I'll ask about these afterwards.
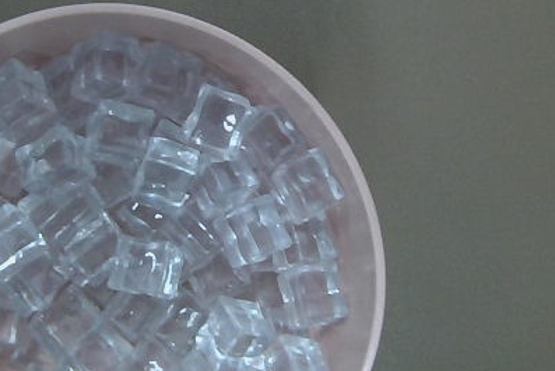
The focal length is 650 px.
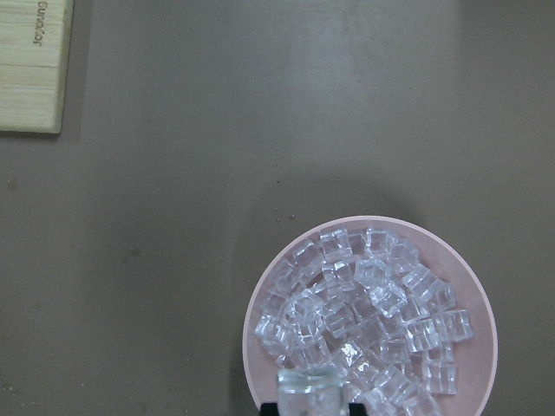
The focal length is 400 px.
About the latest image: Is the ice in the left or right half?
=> right
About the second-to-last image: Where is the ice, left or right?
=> left
